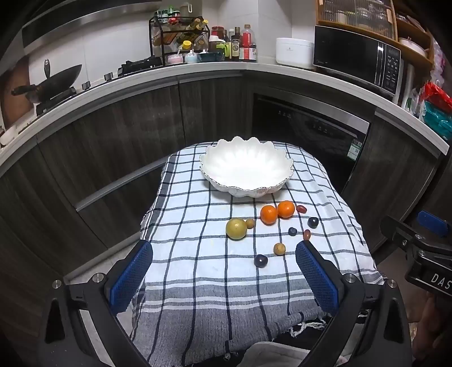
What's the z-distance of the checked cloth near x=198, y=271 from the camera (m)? 0.322 m
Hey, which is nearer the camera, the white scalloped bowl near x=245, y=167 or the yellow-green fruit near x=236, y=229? The yellow-green fruit
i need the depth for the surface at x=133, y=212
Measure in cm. 76.6 cm
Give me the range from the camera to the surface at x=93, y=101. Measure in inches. 15.7 in
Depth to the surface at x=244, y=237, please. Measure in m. 0.388 m
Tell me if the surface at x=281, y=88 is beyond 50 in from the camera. No
